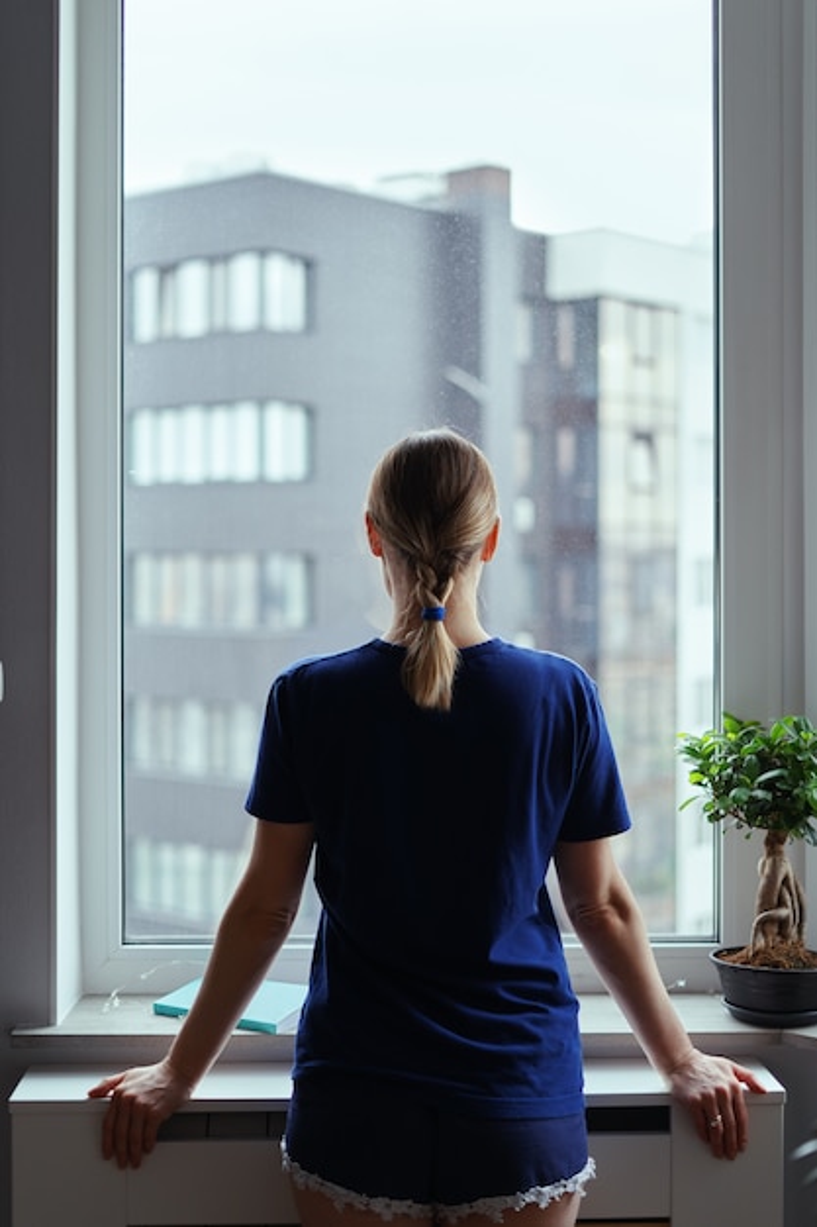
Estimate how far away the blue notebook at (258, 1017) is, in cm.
201.0
